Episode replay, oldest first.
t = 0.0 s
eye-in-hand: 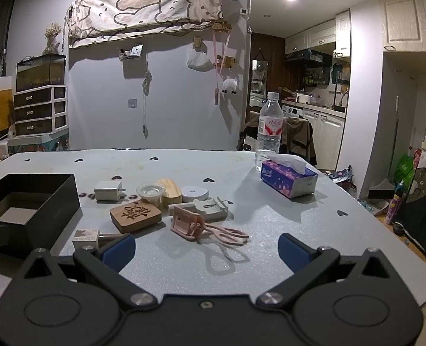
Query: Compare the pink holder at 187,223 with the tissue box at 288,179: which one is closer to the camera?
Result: Going with the pink holder.
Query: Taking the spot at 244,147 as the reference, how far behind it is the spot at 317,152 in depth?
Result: The spot at 317,152 sits 884 mm further back.
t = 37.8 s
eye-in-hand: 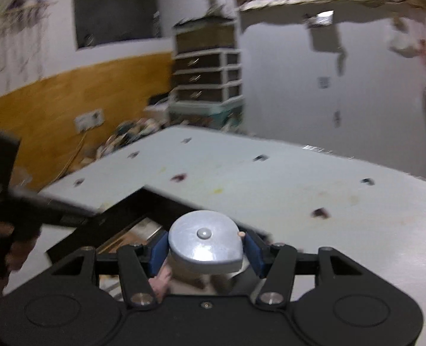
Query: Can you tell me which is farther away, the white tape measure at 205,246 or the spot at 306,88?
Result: The spot at 306,88 is further away.
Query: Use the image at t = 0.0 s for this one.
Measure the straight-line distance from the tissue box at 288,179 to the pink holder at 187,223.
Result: About 254 mm.
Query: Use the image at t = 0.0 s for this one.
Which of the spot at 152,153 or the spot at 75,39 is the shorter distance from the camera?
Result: Pretty sure it's the spot at 152,153.
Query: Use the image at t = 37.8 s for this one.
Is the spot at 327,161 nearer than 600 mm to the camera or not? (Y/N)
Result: Y
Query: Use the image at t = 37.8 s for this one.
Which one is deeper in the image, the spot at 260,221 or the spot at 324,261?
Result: The spot at 260,221 is further away.
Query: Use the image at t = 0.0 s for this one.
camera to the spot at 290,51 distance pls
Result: It's roughly 2916 mm from the lens.
